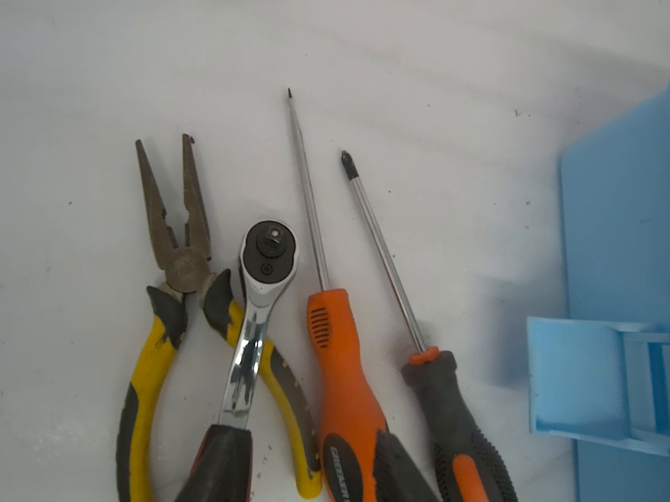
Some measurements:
* **the yellow-handled pliers camera distance:** 16 cm
* **left or right the orange screwdriver located at [351, 419]:** right
* **lateral correction for the yellow-handled pliers:** left
* **fingertip plane to the orange screwdriver located at [351, 419]:** 4 cm
